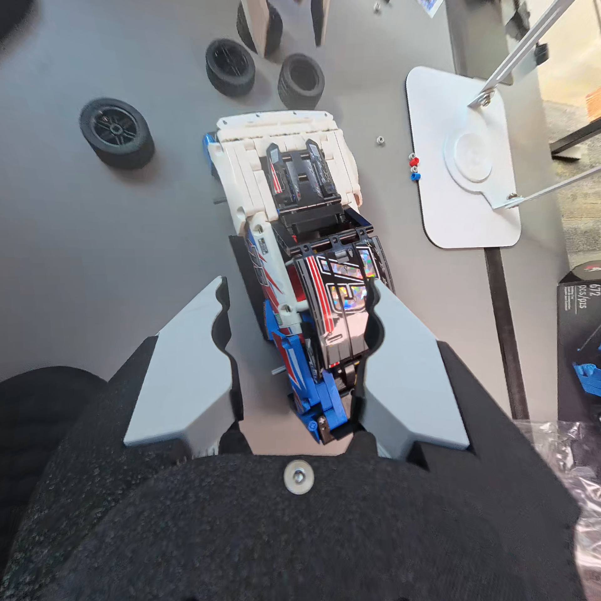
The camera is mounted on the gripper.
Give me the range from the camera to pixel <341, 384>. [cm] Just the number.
20.0
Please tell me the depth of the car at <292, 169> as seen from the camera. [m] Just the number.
0.195
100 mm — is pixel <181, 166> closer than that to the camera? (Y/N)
N
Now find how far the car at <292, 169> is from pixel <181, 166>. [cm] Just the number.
10.1
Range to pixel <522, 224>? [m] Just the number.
0.357
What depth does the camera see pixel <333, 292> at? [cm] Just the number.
17.8
